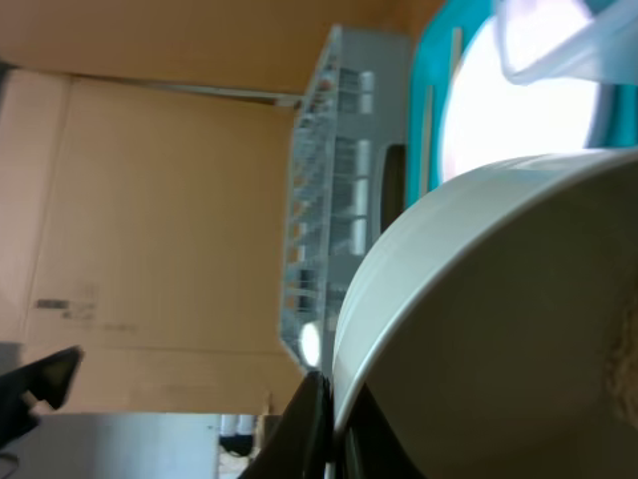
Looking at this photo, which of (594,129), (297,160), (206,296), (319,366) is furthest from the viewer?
(206,296)

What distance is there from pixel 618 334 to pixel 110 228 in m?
1.10

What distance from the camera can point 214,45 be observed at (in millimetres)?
869

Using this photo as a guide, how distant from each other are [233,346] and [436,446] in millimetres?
992

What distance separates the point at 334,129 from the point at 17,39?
2.549 feet

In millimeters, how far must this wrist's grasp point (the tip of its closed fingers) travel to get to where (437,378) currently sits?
47

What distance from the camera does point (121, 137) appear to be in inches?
42.56

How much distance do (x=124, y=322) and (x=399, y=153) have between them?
0.80 m

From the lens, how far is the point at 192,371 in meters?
1.05

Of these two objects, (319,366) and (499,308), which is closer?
(499,308)

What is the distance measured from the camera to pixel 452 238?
0.07m

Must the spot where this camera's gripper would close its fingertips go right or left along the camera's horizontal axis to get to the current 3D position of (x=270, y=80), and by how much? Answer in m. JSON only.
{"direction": "left", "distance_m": 0.114}

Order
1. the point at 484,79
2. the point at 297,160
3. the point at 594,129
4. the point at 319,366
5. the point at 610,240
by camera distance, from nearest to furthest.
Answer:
the point at 610,240, the point at 594,129, the point at 484,79, the point at 319,366, the point at 297,160

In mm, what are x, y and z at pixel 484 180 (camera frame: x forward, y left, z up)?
(89, -35, 12)

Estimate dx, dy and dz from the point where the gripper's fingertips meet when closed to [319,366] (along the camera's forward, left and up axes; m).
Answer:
(0.439, 0.001, -0.122)

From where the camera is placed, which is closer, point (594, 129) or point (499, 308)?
point (499, 308)

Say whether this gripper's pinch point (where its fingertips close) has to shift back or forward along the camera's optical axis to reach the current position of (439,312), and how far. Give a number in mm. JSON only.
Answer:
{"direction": "forward", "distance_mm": 22}

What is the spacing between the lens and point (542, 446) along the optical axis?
0.13 metres

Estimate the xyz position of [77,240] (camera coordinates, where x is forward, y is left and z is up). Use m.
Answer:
(1.037, 0.572, -0.001)

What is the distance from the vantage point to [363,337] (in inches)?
3.04

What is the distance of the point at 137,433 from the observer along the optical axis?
125.40 inches

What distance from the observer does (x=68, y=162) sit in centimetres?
105.3

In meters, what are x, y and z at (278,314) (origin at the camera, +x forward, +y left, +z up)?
(1.104, 0.101, -0.191)

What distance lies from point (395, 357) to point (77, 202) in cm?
111.3

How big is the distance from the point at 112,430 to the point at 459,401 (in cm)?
364.4

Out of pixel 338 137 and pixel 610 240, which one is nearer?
pixel 610 240

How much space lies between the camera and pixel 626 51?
0.15 m
